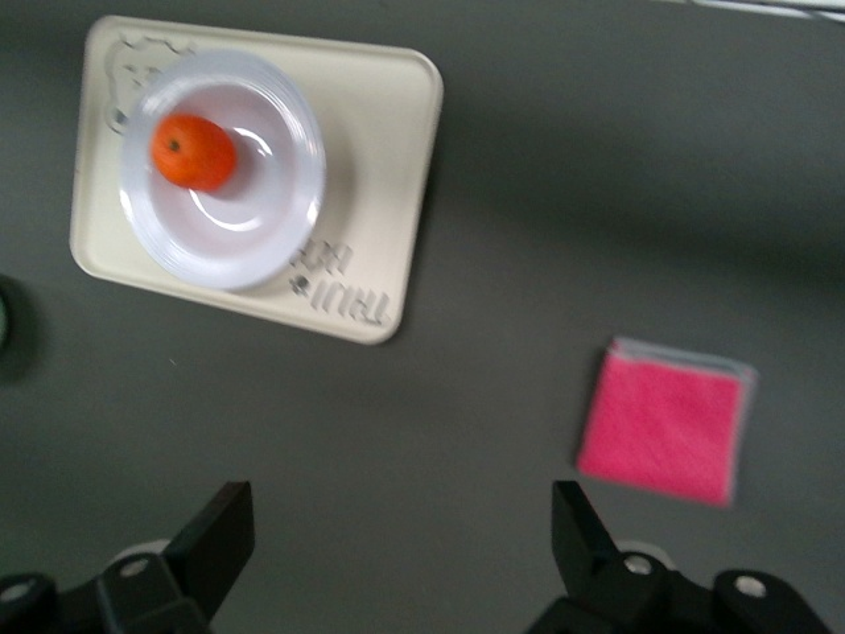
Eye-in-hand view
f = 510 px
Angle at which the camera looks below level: 75 deg
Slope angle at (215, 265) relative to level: 31 deg
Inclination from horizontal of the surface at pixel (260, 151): 3 deg
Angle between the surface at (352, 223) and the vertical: 89 deg
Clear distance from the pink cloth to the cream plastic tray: 18.8 cm
